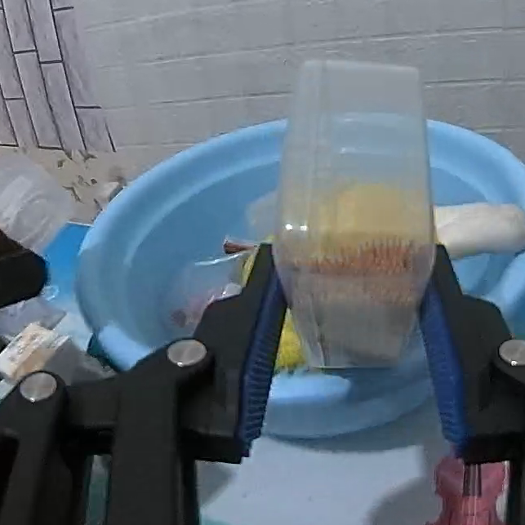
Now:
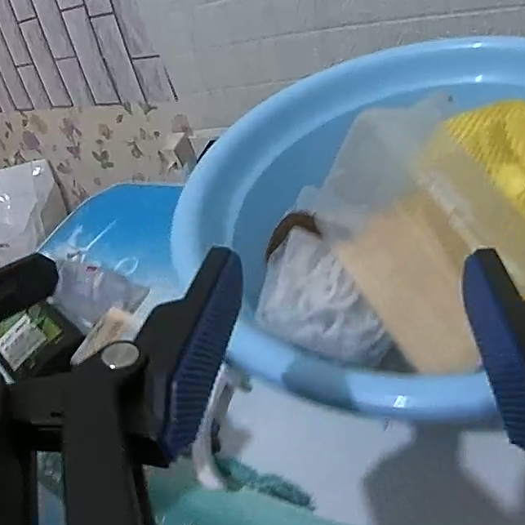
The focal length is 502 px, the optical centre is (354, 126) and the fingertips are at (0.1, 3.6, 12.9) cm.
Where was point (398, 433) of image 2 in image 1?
[269, 447]
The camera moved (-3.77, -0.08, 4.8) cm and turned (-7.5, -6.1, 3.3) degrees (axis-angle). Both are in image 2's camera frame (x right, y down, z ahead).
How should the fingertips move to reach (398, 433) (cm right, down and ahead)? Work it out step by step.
Same point in image 1: (269, 447)
Lens distortion: too large to triangulate
Depth ≈ 19.9 cm
Right of the camera ≈ 2.0 cm
Down from the camera ≈ 14.1 cm
Offset = (right, down, depth) - fingertips = (2.0, 14.1, 19.9) - (0.1, 3.6, 12.9) = (1.9, 10.5, 7.0) cm
Between the fingers? no
